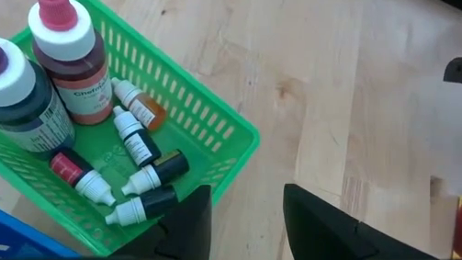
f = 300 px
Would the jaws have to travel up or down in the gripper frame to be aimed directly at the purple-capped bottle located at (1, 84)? You'd move up.
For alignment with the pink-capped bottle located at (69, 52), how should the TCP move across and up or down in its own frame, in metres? Shift 0.080 m to the left and 0.048 m up.
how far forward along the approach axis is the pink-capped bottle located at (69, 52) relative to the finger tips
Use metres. Around 0.048 m forward.
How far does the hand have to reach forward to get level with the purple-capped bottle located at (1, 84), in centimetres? Something like 2.5 cm.
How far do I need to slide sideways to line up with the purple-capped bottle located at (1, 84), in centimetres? Close to 9.9 cm to the left.
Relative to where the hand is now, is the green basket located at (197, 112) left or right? Left, no doubt.
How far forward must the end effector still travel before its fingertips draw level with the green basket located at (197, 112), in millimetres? About 103 mm, forward only.
